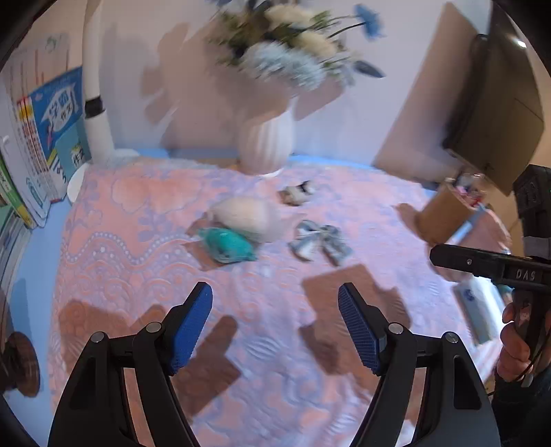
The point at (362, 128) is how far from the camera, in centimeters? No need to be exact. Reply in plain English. The point at (362, 128) appears at a camera distance of 40 cm.
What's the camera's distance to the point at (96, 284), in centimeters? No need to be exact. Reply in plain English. The estimated depth of the point at (96, 284) from the camera is 16 cm.
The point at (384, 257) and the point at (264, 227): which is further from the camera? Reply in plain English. Of the pair the point at (384, 257) and the point at (264, 227), the one farther out is the point at (384, 257).
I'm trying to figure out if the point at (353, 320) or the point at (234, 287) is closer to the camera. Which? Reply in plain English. For the point at (353, 320) versus the point at (234, 287), closer to the camera is the point at (353, 320).
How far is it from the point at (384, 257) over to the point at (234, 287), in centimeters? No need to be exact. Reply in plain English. Straight-line distance, the point at (384, 257) to the point at (234, 287): 22 cm.
